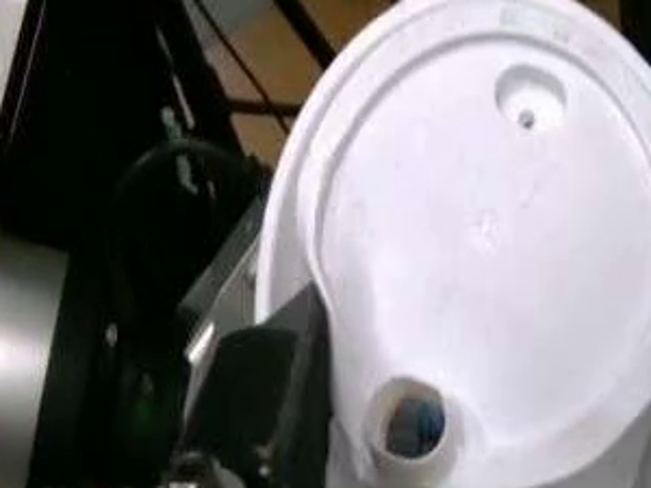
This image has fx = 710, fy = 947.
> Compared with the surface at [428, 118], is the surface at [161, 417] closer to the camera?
no
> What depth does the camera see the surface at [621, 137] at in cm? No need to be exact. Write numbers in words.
twelve centimetres
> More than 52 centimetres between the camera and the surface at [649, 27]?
yes
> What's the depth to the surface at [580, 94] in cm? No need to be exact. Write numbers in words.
thirteen centimetres
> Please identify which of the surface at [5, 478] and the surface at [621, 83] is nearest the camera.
the surface at [621, 83]
